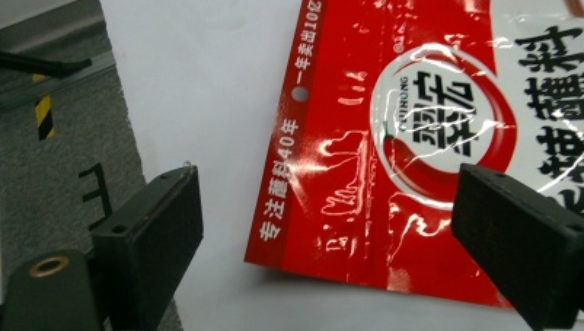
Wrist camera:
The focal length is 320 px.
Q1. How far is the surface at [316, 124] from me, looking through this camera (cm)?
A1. Around 15 cm.

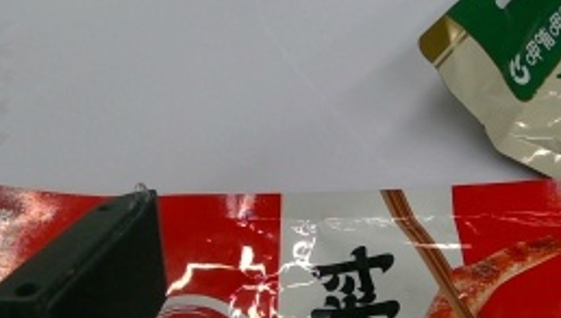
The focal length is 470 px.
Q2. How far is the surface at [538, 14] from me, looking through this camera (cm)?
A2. Around 20 cm.

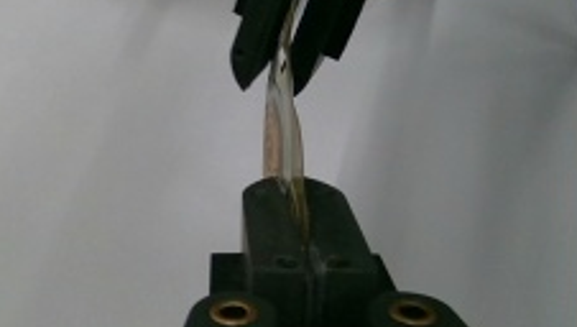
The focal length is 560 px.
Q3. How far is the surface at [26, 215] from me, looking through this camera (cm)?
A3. Around 31 cm.

